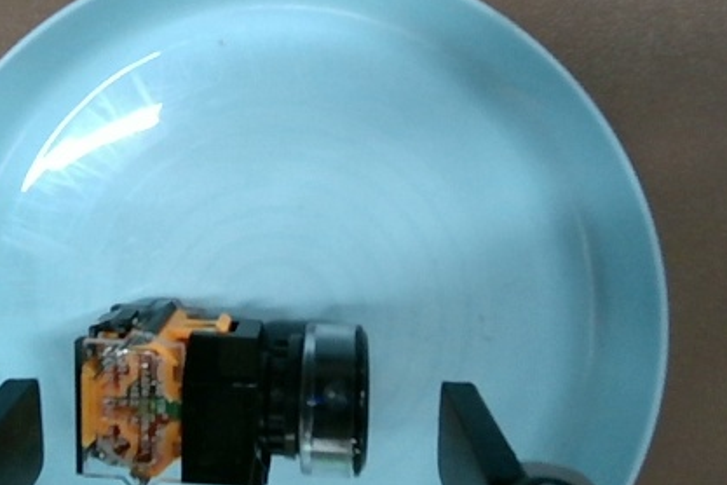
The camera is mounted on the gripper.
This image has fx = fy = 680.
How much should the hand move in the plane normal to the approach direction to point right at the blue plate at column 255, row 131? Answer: 0.003 m right, then 0.070 m up.
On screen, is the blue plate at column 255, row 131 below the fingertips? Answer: No.
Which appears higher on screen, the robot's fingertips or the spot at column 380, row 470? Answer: The robot's fingertips.
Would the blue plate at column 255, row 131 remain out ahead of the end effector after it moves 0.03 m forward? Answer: No.
